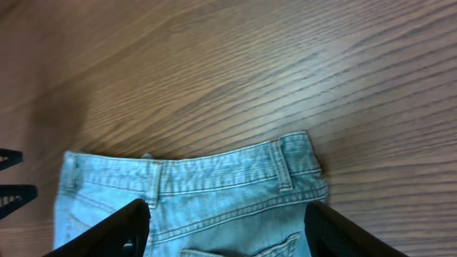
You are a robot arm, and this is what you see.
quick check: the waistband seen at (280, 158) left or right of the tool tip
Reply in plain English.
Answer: Should be right.
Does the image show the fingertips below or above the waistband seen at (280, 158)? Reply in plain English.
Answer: The fingertips appear below the waistband seen at (280, 158) in the image.
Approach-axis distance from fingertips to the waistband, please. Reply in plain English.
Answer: About 13.1 cm, forward only.
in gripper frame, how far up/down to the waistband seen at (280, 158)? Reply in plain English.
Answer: It's 5.6 cm down.
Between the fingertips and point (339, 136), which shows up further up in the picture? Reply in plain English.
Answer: In the picture, point (339, 136) appears further up.
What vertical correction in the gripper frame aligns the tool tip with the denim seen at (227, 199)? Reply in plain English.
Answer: You'd move 10.6 cm down.
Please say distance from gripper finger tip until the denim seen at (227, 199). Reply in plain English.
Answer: Around 16.5 cm to the denim.
